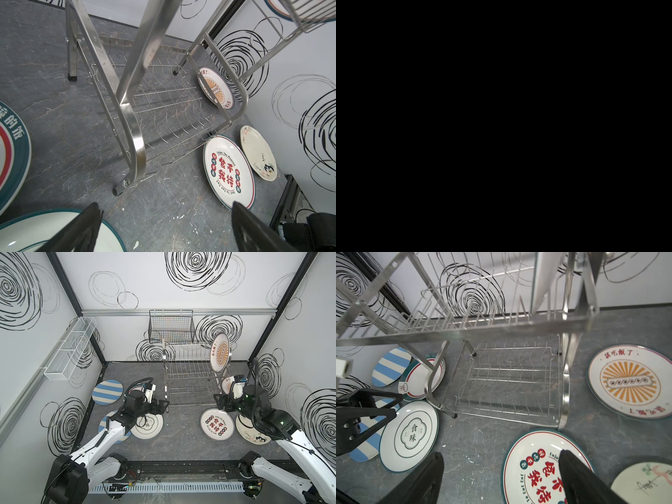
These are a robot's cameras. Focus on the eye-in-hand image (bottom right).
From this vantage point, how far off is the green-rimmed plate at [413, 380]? approx. 21.7 in
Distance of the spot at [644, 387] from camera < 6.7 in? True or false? false
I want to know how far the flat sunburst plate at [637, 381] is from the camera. approx. 14.3 in
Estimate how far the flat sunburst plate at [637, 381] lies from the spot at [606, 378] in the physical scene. approx. 2.6 in
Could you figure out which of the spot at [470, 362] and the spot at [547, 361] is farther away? the spot at [470, 362]
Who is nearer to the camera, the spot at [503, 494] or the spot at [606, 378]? the spot at [503, 494]
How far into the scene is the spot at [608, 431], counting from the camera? approx. 13.2 in
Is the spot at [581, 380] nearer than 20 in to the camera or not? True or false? true
